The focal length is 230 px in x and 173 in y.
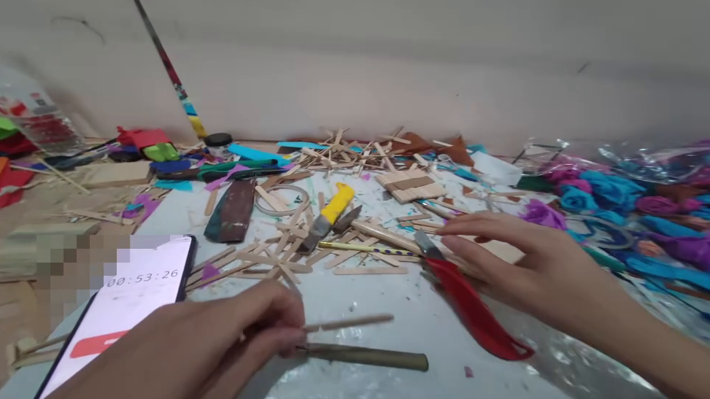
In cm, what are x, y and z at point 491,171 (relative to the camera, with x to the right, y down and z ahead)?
(29.1, -8.5, 52.6)

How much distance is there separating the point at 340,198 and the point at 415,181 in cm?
15.6

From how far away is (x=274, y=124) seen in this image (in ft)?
1.82

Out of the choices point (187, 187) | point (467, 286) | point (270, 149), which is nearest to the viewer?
point (467, 286)

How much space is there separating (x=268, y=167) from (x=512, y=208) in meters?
0.45

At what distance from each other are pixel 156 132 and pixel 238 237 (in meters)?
0.34

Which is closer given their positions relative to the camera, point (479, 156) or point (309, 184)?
point (309, 184)

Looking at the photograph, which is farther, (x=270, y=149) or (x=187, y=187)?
(x=270, y=149)

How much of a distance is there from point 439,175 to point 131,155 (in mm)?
632

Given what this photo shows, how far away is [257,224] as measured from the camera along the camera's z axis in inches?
12.80

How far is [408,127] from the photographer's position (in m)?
0.63

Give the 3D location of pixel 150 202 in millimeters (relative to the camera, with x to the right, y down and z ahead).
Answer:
(-317, 6, 327)

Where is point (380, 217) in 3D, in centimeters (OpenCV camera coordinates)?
(3.9, 3.5, 38.2)

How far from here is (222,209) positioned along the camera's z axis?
0.33 meters

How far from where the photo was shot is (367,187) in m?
0.43

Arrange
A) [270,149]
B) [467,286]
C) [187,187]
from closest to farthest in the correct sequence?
1. [467,286]
2. [187,187]
3. [270,149]

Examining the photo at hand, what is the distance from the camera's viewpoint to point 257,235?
312 millimetres

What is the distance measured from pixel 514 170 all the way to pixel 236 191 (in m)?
0.57

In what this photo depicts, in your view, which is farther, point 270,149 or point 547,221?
point 270,149

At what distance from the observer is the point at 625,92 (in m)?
0.79

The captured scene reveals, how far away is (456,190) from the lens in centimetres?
46.1

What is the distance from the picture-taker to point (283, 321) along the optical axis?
16.1 cm

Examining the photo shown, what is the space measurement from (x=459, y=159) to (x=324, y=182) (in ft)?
1.05
